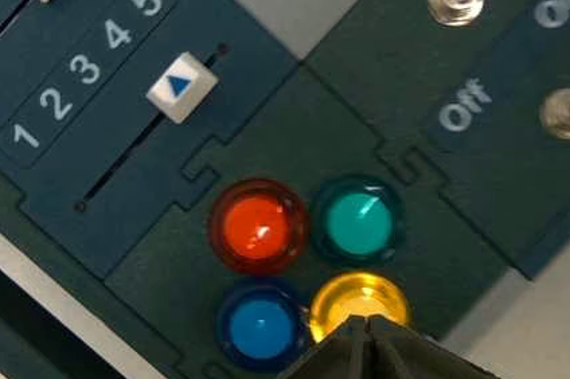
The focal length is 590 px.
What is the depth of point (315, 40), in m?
0.191
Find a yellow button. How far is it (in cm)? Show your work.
Location: (359, 299)
Edge pixels: (309, 311), (403, 295)
Span in the image = sqrt((403 - 309)**2 + (311 - 295)**2) = 95 px
Real span ~ 3.2 cm
Distance from the camera = focal length * real span / span in the image = 590 * 3.2 / 95 = 19.9 cm
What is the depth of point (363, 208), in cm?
18.8
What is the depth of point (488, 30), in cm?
19.3
